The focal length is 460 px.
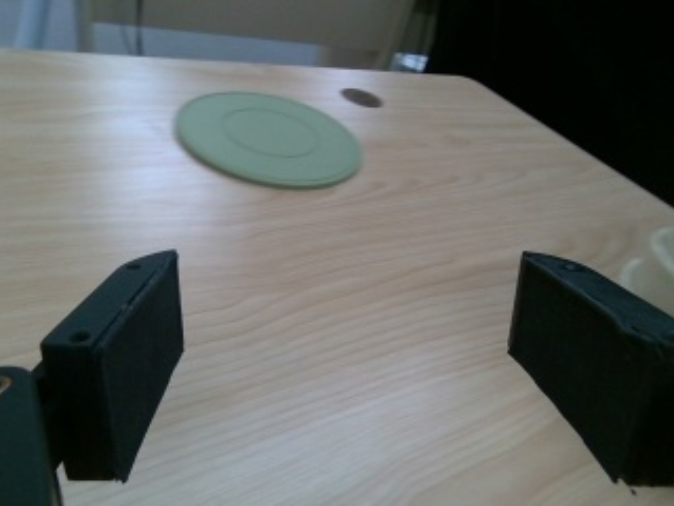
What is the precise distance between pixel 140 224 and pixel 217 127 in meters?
0.135

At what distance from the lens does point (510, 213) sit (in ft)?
1.311

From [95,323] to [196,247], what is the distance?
20.3 centimetres

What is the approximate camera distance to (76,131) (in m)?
0.320

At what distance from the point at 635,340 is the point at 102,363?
7.8 cm

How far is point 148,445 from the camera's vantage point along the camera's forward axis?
0.571ft

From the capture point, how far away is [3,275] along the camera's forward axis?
213mm

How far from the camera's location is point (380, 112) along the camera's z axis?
0.497m

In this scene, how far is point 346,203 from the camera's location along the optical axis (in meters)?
0.344

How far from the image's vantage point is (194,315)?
0.227m

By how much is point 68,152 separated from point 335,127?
228mm

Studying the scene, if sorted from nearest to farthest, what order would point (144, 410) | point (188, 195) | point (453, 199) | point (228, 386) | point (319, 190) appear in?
point (144, 410), point (228, 386), point (188, 195), point (319, 190), point (453, 199)

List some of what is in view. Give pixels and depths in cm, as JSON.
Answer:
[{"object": "plate", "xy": [268, 135], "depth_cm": 38.2}]

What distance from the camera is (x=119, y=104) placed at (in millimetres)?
365

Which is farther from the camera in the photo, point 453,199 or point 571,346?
point 453,199

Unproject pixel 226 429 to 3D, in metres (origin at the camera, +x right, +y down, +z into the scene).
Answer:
(-0.047, 0.074, 0.189)

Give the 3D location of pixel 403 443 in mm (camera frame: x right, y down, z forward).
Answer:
(29, 85, 207)

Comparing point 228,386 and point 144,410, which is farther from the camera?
point 228,386
